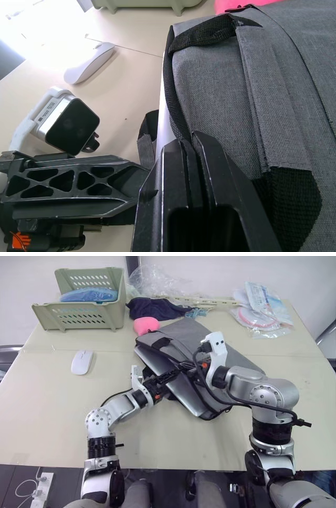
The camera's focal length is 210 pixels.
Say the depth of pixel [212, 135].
4.0 inches
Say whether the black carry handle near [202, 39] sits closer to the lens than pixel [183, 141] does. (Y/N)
N
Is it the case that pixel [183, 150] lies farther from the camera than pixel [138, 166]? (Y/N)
N
